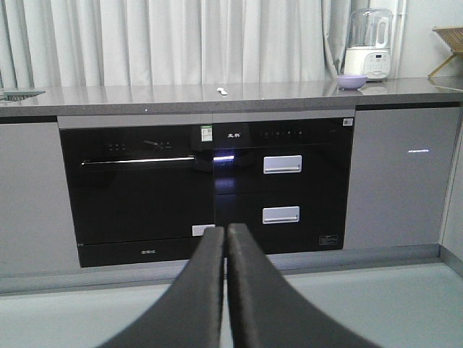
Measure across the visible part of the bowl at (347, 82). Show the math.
True size ≈ 11.6 cm
Edges: (337, 82), (365, 82)
Size in pixels = 365 - 337 = 28 px
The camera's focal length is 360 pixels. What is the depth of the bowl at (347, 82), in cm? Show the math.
Depth = focal length * true size / size in pixels = 360 * 11.6 / 28 = 149.1 cm
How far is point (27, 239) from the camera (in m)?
1.516
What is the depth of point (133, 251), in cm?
162.3
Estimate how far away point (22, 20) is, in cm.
187.0
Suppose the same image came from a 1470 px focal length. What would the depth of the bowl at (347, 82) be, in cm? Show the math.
Depth = focal length * true size / size in pixels = 1470 * 11.6 / 28 = 609.0 cm
